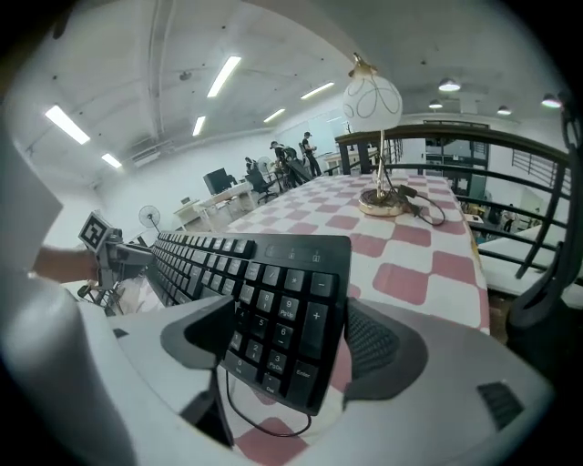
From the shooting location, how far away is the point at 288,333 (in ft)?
0.288

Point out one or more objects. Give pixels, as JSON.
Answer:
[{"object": "keyboard", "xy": [265, 274]}]

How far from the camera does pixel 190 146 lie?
4.213 metres

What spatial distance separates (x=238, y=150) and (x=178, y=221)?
156.45 inches

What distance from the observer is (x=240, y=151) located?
5596 millimetres

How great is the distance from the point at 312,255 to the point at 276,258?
30 millimetres

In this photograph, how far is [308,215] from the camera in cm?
47.5

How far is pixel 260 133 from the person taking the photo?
19.615 ft

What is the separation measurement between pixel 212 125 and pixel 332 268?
7.007 meters

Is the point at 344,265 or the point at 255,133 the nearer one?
the point at 344,265

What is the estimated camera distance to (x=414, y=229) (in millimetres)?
260

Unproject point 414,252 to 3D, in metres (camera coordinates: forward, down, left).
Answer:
(0.211, 0.042, -0.237)

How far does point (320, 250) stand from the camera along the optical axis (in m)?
0.107

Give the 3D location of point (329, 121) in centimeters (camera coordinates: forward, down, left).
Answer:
(460.1, -438.5, -152.4)

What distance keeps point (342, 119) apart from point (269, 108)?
328.9 centimetres

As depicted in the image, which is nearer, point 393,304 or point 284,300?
point 284,300

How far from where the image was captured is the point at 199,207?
2618 millimetres

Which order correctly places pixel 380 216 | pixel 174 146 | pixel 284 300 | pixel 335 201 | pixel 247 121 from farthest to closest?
pixel 247 121
pixel 174 146
pixel 335 201
pixel 380 216
pixel 284 300
